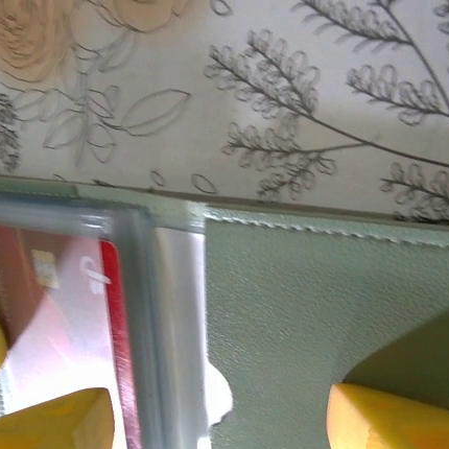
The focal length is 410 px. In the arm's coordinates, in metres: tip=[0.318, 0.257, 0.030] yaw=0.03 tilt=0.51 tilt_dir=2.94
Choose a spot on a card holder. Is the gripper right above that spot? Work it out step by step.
Card holder: at (323, 300)
Where the gripper would land: (244, 375)
Gap right in the picture ≈ 0.018 m
Gap up in the picture ≈ 0.024 m
Picture right, in the arm's axes = (cos(yaw), sin(yaw)) = (cos(0.03), sin(0.03)) = (1.000, 0.030)
Picture up, in the arm's axes = (-sin(yaw), cos(yaw)) = (-0.030, 1.000)
Move = gap right × picture right + gap up × picture up = 0.018 × (1.000, 0.030) + 0.024 × (-0.030, 1.000) = (0.017, 0.025) m
Target = tip + move = (0.318, 0.257) + (0.017, 0.025) = (0.335, 0.282) m
Length of the move = √(0.017² + 0.025²) = 0.030 m
Lined up (within 0.02 m)? 0.030 ≥ 0.02, so no
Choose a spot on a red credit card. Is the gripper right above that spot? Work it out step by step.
Red credit card: at (53, 284)
Where the gripper would land: (244, 375)
Gap right in the picture ≈ -0.059 m
Gap up in the picture ≈ 0.017 m
Picture right, in the arm's axes = (cos(yaw), sin(yaw)) = (cos(0.03), sin(0.03)) = (1.000, 0.030)
Picture up, in the arm's axes = (-sin(yaw), cos(yaw)) = (-0.030, 1.000)
Move = gap right × picture right + gap up × picture up = -0.059 × (1.000, 0.030) + 0.017 × (-0.030, 1.000) = (-0.060, 0.015) m
Target = tip + move = (0.318, 0.257) + (-0.060, 0.015) = (0.258, 0.272) m
Length of the move = √((-0.060)² + 0.015²) = 0.062 m
Lined up (within 0.02 m)? 0.062 ≥ 0.02, so no
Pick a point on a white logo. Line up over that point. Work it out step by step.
White logo: at (98, 279)
Where the gripper would land: (244, 375)
Gap right in the picture ≈ -0.040 m
Gap up in the picture ≈ 0.021 m
Picture right, in the arm's axes = (cos(yaw), sin(yaw)) = (cos(0.03), sin(0.03)) = (1.000, 0.030)
Picture up, in the arm's axes = (-sin(yaw), cos(yaw)) = (-0.030, 1.000)
Move = gap right × picture right + gap up × picture up = -0.040 × (1.000, 0.030) + 0.021 × (-0.030, 1.000) = (-0.041, 0.020) m
Target = tip + move = (0.318, 0.257) + (-0.041, 0.020) = (0.277, 0.277) m
Length of the move = √((-0.041)² + 0.020²) = 0.046 m
Lined up already (within 0.02 m)? 0.046 ≥ 0.02, so no
